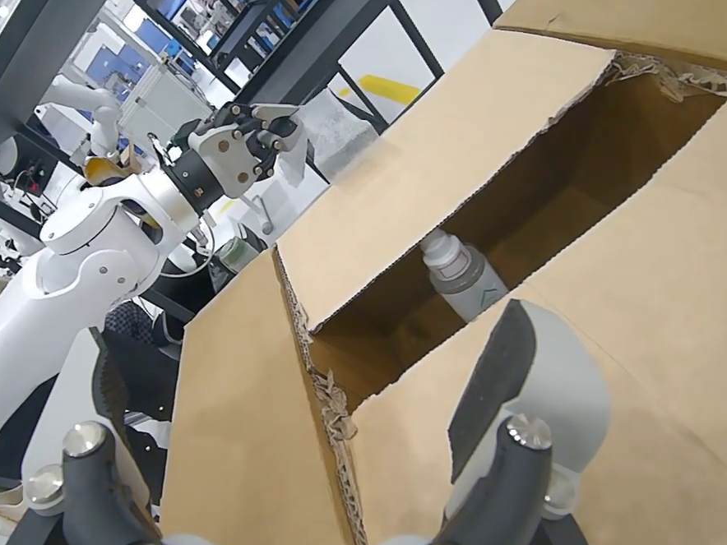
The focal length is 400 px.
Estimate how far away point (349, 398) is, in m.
0.235
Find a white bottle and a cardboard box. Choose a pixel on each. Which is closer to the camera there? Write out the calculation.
White bottle: pixel (462, 274), depth: about 26.1 cm
Cardboard box: pixel (674, 208), depth: about 13.9 cm
Depths: 13.9 < 26.1
Closer: cardboard box
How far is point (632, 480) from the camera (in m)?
0.112
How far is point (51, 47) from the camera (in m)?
0.634
